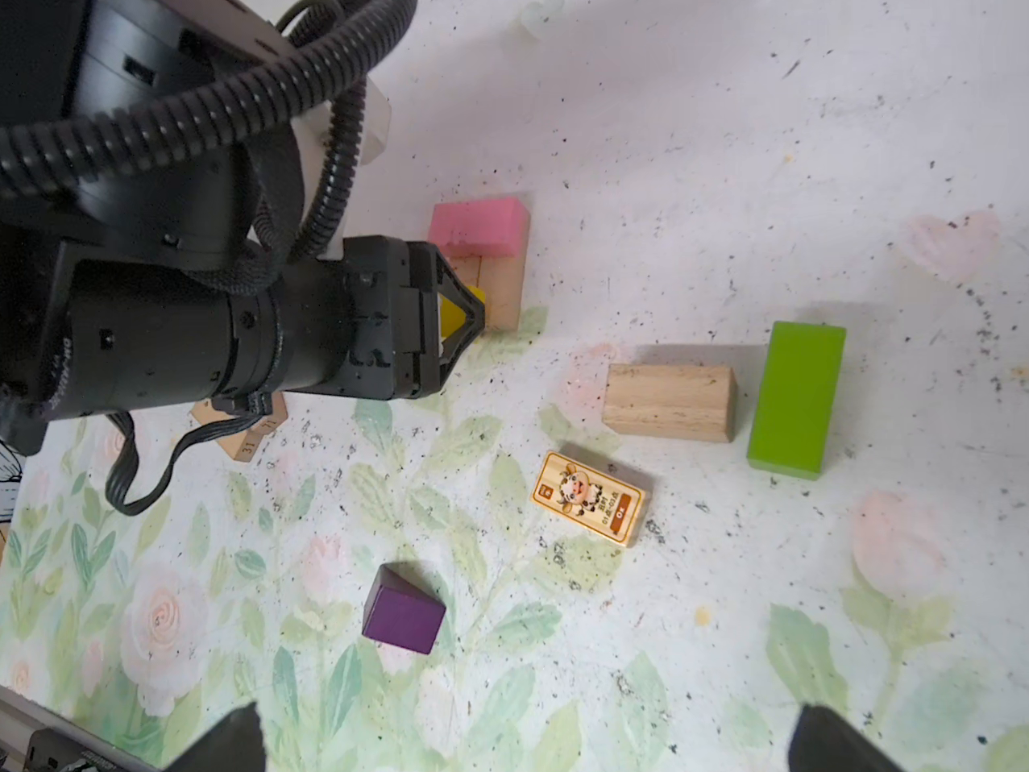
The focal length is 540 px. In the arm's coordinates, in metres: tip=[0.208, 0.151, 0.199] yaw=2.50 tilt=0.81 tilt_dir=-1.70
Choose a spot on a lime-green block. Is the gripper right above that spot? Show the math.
Lime-green block: pixel (794, 397)
Spot straight below the gripper: (702, 623)
Offset right in the picture ~ 0.050 m
Offset up in the picture ~ 0.092 m
Picture right, in the arm's axes = (cos(yaw), sin(yaw)) = (cos(2.50), sin(2.50)) = (-0.801, 0.598)
Picture up, in the arm's axes = (-sin(yaw), cos(yaw)) = (-0.598, -0.801)
Move = offset right * picture right + offset up * picture up = 0.050 * (-0.801, 0.598) + 0.092 * (-0.598, -0.801) = (-0.095, -0.044) m
Target = tip + move = (0.208, 0.151) + (-0.095, -0.044) = (0.113, 0.107) m
Length of the move = sqrt((-0.095)**2 + (-0.044)**2) = 0.105 m
Lined up (within 0.02 m)? 0.105 >= 0.02, so no
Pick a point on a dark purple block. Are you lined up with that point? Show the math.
Dark purple block: pixel (403, 610)
Spot straight below the gripper: (702, 623)
Offset right in the picture ~ -0.166 m
Offset up in the picture ~ 0.002 m
Picture right, in the arm's axes = (cos(yaw), sin(yaw)) = (cos(2.50), sin(2.50)) = (-0.801, 0.598)
Picture up, in the arm's axes = (-sin(yaw), cos(yaw)) = (-0.598, -0.801)
Move = offset right * picture right + offset up * picture up = -0.166 * (-0.801, 0.598) + 0.002 * (-0.598, -0.801) = (0.132, -0.101) m
Target = tip + move = (0.208, 0.151) + (0.132, -0.101) = (0.340, 0.050) m
Length of the move = sqrt(0.132**2 + (-0.101)**2) = 0.166 m
Lined up (within 0.02 m)? 0.166 >= 0.02, so no
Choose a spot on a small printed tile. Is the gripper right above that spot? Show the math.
Small printed tile: pixel (591, 500)
Spot straight below the gripper: (702, 623)
Offset right in the picture ~ -0.050 m
Offset up in the picture ~ 0.056 m
Picture right, in the arm's axes = (cos(yaw), sin(yaw)) = (cos(2.50), sin(2.50)) = (-0.801, 0.598)
Picture up, in the arm's axes = (-sin(yaw), cos(yaw)) = (-0.598, -0.801)
Move = offset right * picture right + offset up * picture up = -0.050 * (-0.801, 0.598) + 0.056 * (-0.598, -0.801) = (0.007, -0.075) m
Target = tip + move = (0.208, 0.151) + (0.007, -0.075) = (0.215, 0.076) m
Length of the move = sqrt(0.007**2 + (-0.075)**2) = 0.075 m
Lined up (within 0.02 m)? 0.075 >= 0.02, so no
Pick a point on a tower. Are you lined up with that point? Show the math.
Tower: pixel (480, 251)
Spot straight below the gripper: (702, 623)
Offset right in the picture ~ -0.116 m
Offset up in the picture ~ 0.203 m
Picture right, in the arm's axes = (cos(yaw), sin(yaw)) = (cos(2.50), sin(2.50)) = (-0.801, 0.598)
Picture up, in the arm's axes = (-sin(yaw), cos(yaw)) = (-0.598, -0.801)
Move = offset right * picture right + offset up * picture up = -0.116 * (-0.801, 0.598) + 0.203 * (-0.598, -0.801) = (-0.028, -0.232) m
Target = tip + move = (0.208, 0.151) + (-0.028, -0.232) = (0.180, -0.081) m
Length of the move = sqrt((-0.028)**2 + (-0.232)**2) = 0.234 m
Lined up (within 0.02 m)? 0.234 >= 0.02, so no
